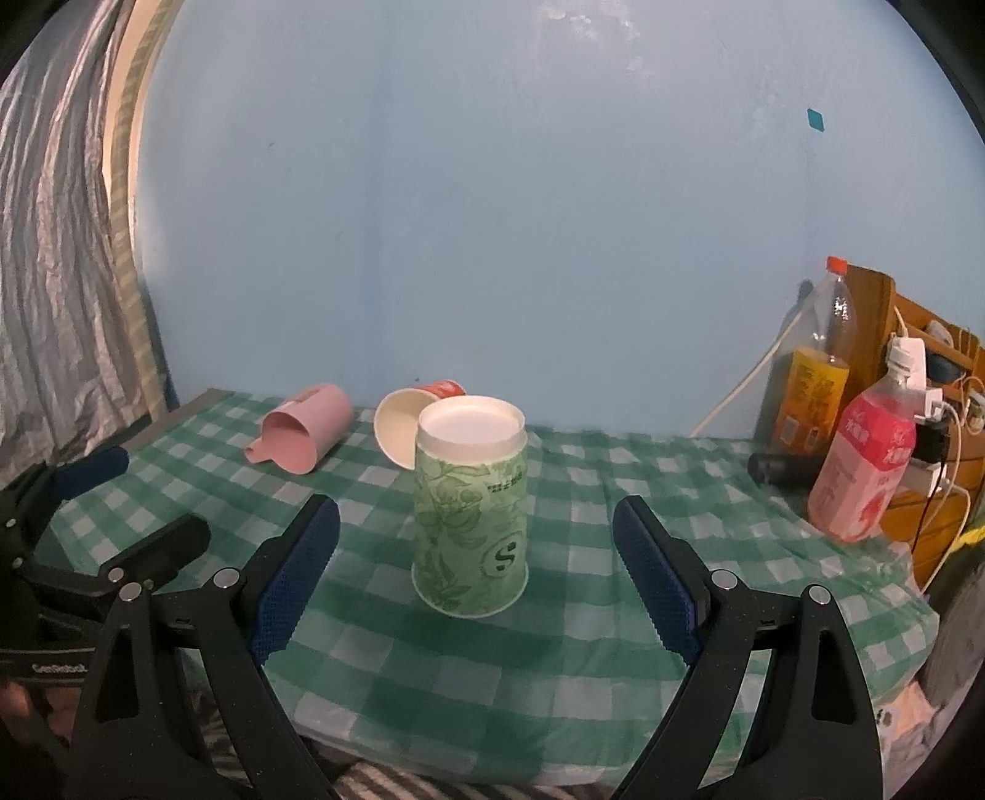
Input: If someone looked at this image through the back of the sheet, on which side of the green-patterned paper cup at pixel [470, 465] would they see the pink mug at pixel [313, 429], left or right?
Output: right
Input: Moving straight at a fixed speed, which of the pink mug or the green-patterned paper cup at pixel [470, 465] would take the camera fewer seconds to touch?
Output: the green-patterned paper cup
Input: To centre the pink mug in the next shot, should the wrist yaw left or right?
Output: left
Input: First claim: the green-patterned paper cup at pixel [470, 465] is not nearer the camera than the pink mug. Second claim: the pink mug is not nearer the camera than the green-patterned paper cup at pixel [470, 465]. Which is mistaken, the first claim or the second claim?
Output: the first claim
